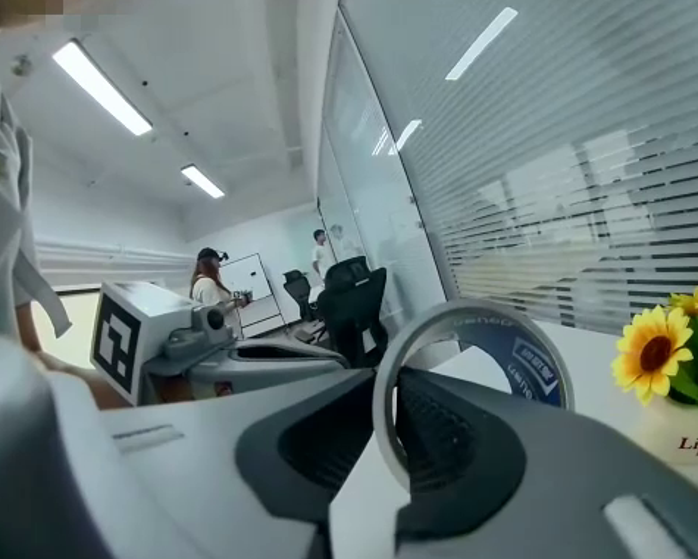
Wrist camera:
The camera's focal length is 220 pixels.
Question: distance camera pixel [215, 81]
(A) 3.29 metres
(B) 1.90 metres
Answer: B

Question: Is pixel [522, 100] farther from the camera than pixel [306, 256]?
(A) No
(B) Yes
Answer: A

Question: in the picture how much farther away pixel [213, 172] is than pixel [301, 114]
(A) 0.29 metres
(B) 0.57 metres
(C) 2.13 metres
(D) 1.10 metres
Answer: D

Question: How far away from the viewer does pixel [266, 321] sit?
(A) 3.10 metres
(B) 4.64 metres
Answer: B

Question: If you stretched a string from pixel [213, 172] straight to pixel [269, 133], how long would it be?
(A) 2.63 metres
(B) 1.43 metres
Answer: B

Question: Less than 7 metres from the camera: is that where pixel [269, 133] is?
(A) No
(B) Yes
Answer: B

